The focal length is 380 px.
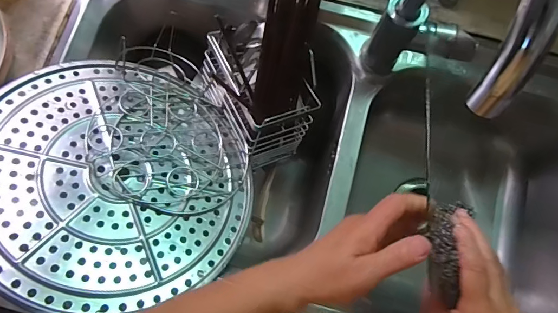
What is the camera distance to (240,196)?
506mm

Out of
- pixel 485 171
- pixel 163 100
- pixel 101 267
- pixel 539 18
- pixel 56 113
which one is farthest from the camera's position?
pixel 485 171

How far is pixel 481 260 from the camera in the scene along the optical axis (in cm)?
31.6

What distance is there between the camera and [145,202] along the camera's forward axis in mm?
453

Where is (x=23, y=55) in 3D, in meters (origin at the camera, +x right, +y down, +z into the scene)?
(-0.331, -0.131, 0.487)

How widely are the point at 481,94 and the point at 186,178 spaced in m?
0.356

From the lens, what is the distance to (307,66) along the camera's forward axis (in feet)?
1.625

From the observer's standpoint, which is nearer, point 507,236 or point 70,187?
point 70,187

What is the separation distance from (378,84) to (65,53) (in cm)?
42.1

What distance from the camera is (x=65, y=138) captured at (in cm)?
45.1

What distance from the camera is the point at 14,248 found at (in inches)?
14.93

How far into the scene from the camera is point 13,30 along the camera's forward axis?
1.643ft

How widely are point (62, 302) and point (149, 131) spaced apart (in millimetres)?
220

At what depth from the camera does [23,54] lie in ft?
1.599

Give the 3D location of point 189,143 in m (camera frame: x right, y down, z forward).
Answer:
(-0.121, -0.018, 0.516)

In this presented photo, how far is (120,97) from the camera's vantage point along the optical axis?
0.503 meters

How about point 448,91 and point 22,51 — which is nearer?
point 22,51

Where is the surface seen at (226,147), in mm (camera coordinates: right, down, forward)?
(-73, -12, 527)

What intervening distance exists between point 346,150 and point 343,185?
0.155 ft

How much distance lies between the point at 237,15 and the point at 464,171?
0.455 metres

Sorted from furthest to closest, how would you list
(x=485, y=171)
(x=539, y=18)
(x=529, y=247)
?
(x=485, y=171) → (x=529, y=247) → (x=539, y=18)

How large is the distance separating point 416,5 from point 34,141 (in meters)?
0.448

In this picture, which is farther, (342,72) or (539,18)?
(342,72)
